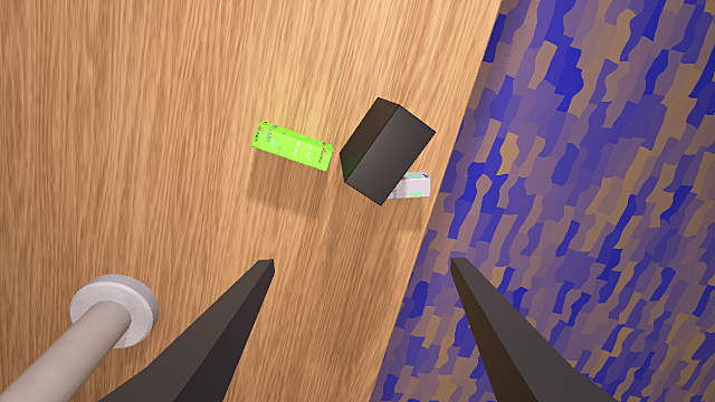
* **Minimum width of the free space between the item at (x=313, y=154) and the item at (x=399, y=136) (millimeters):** 9 millimetres
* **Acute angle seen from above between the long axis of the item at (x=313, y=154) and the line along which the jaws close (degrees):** 22°
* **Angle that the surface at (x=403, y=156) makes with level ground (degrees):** 0°
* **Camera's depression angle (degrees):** 71°
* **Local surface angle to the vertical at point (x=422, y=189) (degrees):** 90°
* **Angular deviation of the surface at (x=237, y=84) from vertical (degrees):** 90°
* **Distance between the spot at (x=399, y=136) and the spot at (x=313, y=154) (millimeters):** 111 millimetres
